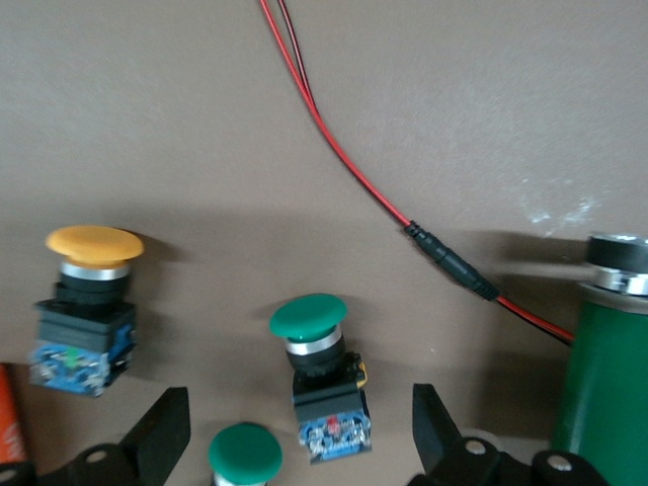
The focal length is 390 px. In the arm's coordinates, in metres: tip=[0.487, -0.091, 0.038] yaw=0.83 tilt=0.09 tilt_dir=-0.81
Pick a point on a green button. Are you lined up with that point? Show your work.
Green button: pixel (322, 380)
Where the gripper would land: (305, 368)
Error right in the image ≈ 0.008 m
Error up in the image ≈ -0.006 m
Image right, in the arm's axes = (cos(yaw), sin(yaw)) = (cos(0.83), sin(0.83)) = (0.675, 0.738)
Image up, in the arm's axes = (-sin(yaw), cos(yaw)) = (-0.738, 0.675)
Move = error right · image right + error up · image up = 0.008 · (0.675, 0.738) + (-0.006) · (-0.738, 0.675) = (0.010, 0.002) m
Goal = tip + move = (0.487, -0.091) + (0.010, 0.002) = (0.497, -0.089) m
Distance to move = √(0.010² + 0.002²) = 0.010 m
Lined up (within 0.02 m)? 0.010 < 0.02, so yes
